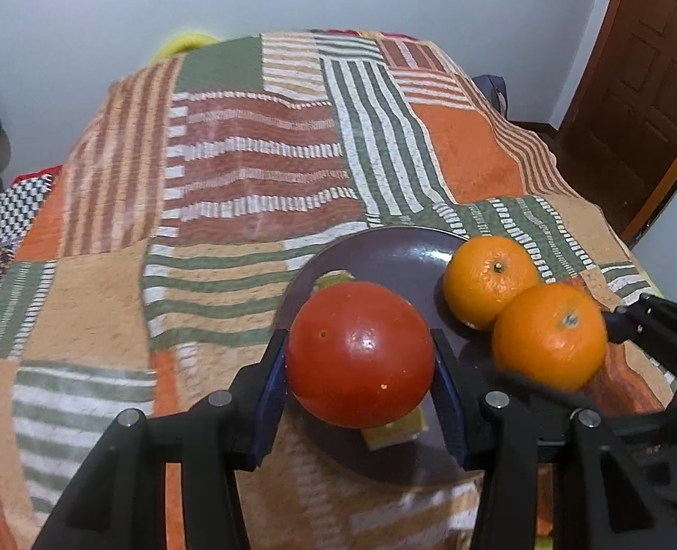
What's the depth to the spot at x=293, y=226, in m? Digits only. 0.286
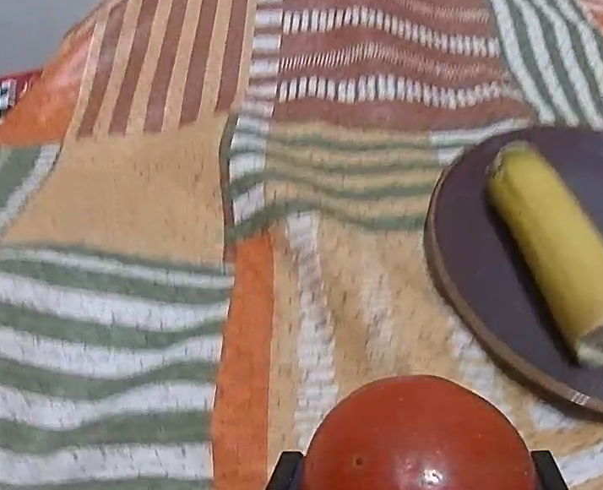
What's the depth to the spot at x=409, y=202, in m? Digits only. 0.259
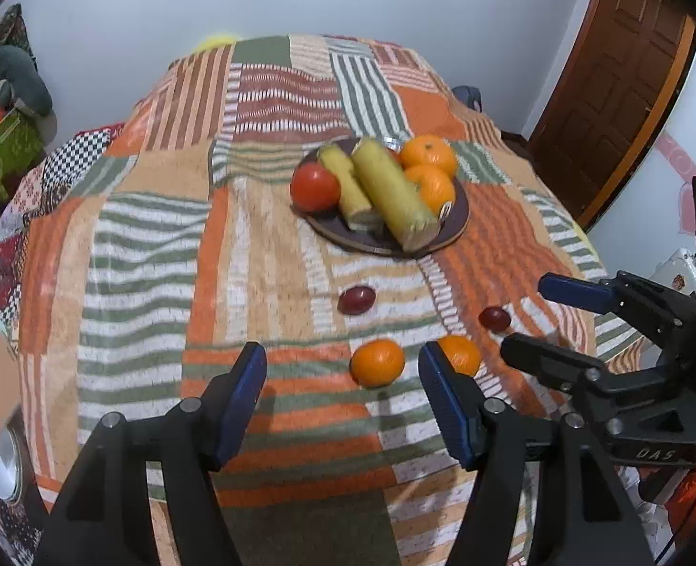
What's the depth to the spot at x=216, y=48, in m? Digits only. 0.375
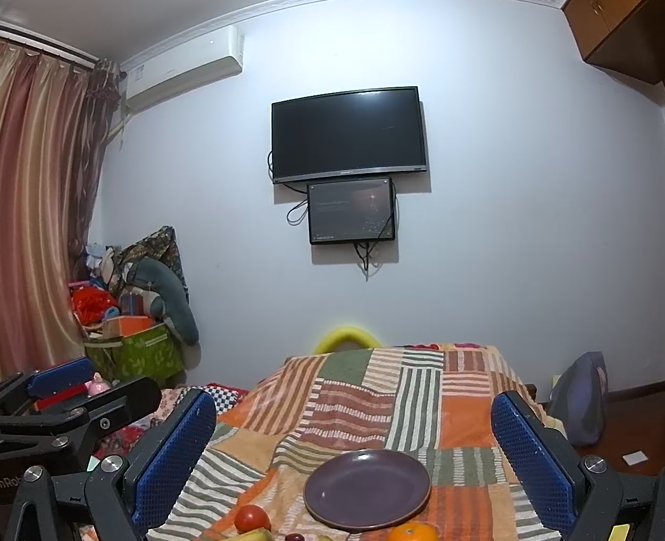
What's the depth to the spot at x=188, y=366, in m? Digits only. 1.791
